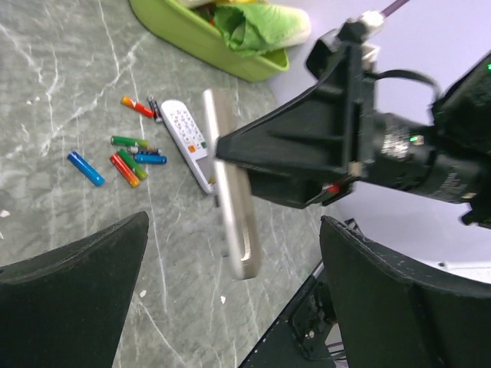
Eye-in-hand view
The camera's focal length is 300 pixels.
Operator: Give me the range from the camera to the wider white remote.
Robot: 0.418 metres.
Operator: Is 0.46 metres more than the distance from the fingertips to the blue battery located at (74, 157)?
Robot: Yep.
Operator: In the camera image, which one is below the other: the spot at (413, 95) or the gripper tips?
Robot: The gripper tips.
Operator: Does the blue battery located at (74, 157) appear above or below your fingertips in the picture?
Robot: Above.
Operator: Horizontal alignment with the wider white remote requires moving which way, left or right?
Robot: Left.
